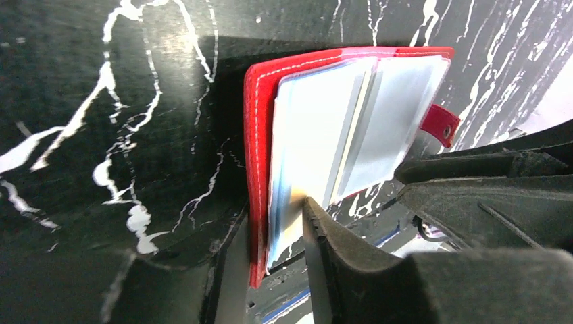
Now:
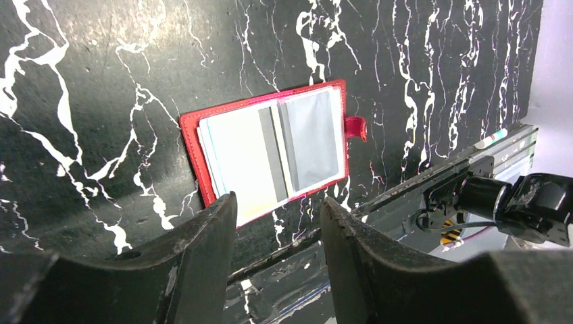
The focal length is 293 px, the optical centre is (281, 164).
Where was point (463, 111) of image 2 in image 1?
[499, 109]
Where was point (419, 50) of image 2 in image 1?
[516, 27]
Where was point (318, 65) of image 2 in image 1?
[433, 15]
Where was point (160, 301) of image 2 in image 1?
on the gripper
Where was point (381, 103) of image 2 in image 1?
[455, 88]
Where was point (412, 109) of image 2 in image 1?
[470, 101]
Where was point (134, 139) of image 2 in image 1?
[108, 89]
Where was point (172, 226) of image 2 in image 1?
[156, 246]
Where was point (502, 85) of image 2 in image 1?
[533, 87]
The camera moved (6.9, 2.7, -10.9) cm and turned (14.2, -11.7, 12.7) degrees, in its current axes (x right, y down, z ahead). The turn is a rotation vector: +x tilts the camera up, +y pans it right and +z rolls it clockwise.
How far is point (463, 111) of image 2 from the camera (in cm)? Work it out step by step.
Match in image 1: (499, 109)
Lens distortion: small
Corrected for the turn = (499, 109) rotated by (-14.2, 11.7, -12.7) degrees = (584, 118)
Disparity in x = 584 - 463 = 121 px
Pixels from centre = 584 - 281 = 303 px
Depth = (focal length × move right - pixels from centre × move ahead) / disparity = (293 × 6.9 - 303 × (-10.9)) / 121 = (2021.7 - (-3302.7)) / 121 = 5324.4 / 121 = 44.0 cm
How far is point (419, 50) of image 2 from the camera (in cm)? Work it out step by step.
Match in image 1: (516, 27)
Lens distortion: small
Corrected for the turn = (516, 27) rotated by (-14.2, 11.7, -12.7) degrees = (564, 34)
Disparity in x = 564 - 419 = 145 px
Pixels from centre = 564 - 281 = 283 px
Depth = (focal length × move right - pixels from centre × move ahead) / disparity = (293 × 6.9 - 283 × (-10.9)) / 145 = (2021.7 - (-3084.7)) / 145 = 5106.4 / 145 = 35.2 cm
